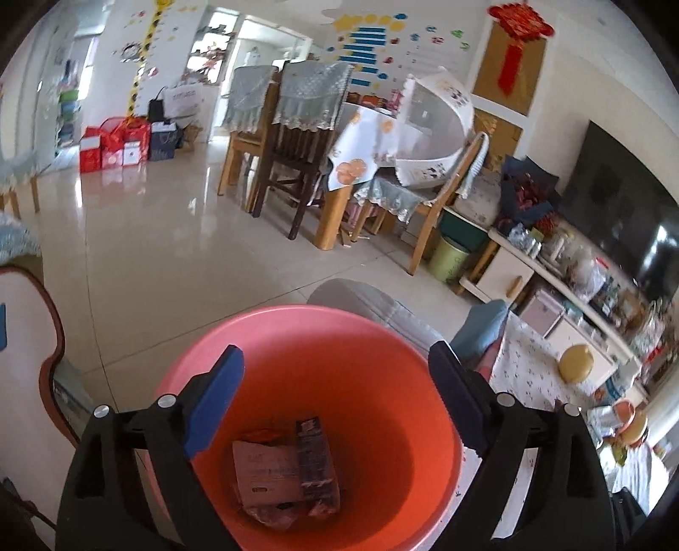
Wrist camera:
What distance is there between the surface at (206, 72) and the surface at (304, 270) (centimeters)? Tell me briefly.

Best guess: 341.8 cm.

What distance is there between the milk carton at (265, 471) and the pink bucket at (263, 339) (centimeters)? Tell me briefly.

Best guess: 19.5 cm.

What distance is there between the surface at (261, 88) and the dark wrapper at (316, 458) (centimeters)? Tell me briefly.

Best guess: 152.7 cm.

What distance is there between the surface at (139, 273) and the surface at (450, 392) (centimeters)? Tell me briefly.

Best guess: 118.9 cm.

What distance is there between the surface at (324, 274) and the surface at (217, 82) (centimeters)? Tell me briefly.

Best guess: 336.3 cm.

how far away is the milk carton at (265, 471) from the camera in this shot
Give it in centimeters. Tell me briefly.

It's about 25.1 cm away.

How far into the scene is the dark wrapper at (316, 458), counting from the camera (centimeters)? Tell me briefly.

25.6 cm.

